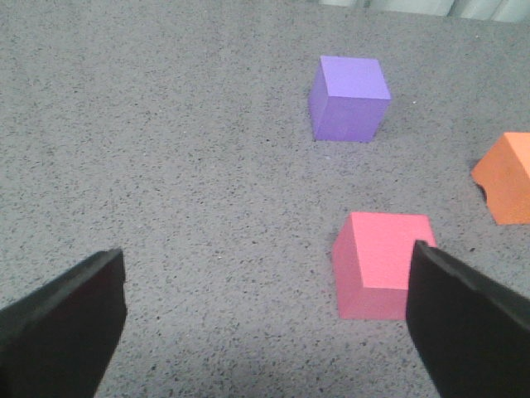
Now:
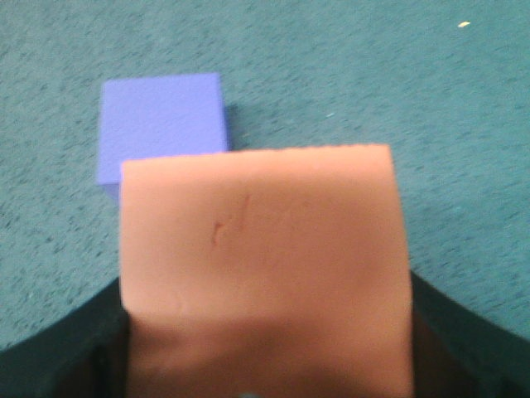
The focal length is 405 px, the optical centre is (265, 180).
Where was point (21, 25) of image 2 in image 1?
[225, 37]
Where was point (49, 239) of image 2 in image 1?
[267, 140]
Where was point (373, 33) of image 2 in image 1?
[431, 68]
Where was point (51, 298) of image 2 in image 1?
[276, 166]
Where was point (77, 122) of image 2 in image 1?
[270, 88]
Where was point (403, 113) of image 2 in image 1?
[454, 106]
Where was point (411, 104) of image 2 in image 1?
[457, 103]
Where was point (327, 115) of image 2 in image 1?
[412, 102]
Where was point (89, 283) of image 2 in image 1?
[294, 162]
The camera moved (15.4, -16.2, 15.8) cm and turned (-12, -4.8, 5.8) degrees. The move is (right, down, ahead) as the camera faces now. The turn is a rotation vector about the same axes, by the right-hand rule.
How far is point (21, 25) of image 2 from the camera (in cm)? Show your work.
In image 1: (225, 37)
Lens distortion: small
Corrected for the turn = (225, 37) rotated by (12, 4.8, -5.8) degrees = (237, -62)
Shift in x = 237 - 21 = 216 px
Pixels from centre = 237 - 265 = -28 px
Depth = (focal length * move right - pixels from centre * move ahead) / shift = (405 * 15.4 - (-28) * 15.8) / 216 = (6237 - (-442.4)) / 216 = 6679.4 / 216 = 30.9 cm
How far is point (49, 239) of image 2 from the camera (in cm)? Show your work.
In image 1: (267, 140)
Lens distortion: small
Corrected for the turn = (267, 140) rotated by (12, 4.8, -5.8) degrees = (293, 49)
Shift in x = 293 - 49 = 244 px
Pixels from centre = 293 - 265 = 28 px
Depth = (focal length * move right - pixels from centre * move ahead) / shift = (405 * 15.4 - 28 * 15.8) / 244 = (6237 - 442.4) / 244 = 5794.6 / 244 = 23.7 cm
